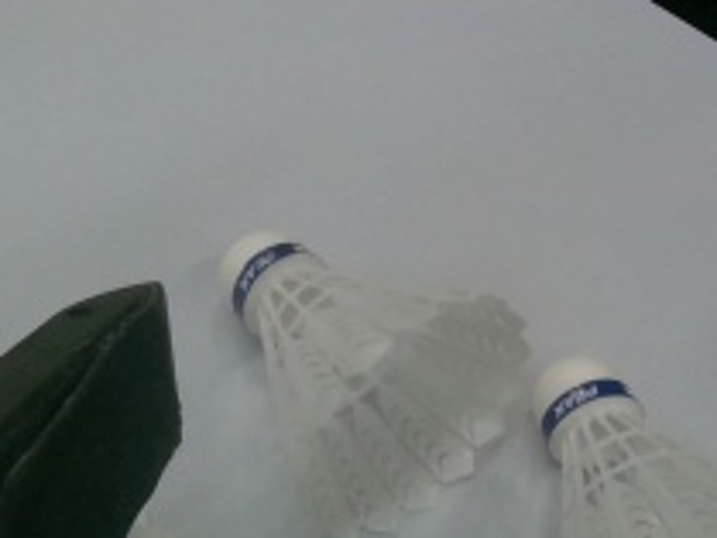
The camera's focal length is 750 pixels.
Next: point (x=97, y=125) or point (x=355, y=1), which is closer to the camera?
The closer one is point (x=97, y=125).
Please report the distance between the lens and point (x=478, y=488).
Roughly 18.5 centimetres from the viewpoint.
Distance from point (x=97, y=125) to point (x=478, y=488)?
roughly 16.5 centimetres
How far does the camera sit from point (x=193, y=5)?
Roughly 30.3 centimetres.
Tell me the distance between the camera and point (x=588, y=354).
It's roughly 21.9 centimetres from the lens.
I want to know how far point (x=344, y=416) is from the camera.
Roughly 19.2 centimetres.
